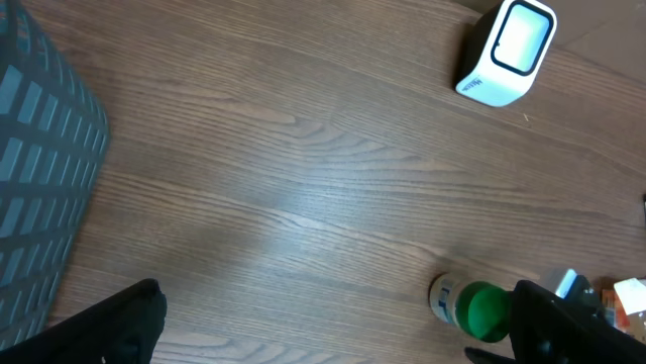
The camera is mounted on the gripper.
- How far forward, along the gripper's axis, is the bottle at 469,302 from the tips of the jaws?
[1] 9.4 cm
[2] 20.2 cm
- [2]
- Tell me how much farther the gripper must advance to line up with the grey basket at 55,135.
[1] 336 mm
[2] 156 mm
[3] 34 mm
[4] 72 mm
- [2]
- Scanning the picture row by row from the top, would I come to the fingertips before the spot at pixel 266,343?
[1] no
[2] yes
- [2]
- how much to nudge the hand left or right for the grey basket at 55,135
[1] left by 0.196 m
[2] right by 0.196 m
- [1]
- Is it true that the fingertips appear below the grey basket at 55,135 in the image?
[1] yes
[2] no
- [1]
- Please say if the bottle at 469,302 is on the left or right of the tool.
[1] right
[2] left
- [1]
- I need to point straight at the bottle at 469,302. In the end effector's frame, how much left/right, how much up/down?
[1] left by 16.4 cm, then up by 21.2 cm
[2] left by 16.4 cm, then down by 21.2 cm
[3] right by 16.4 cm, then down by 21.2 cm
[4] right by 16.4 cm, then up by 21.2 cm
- [3]
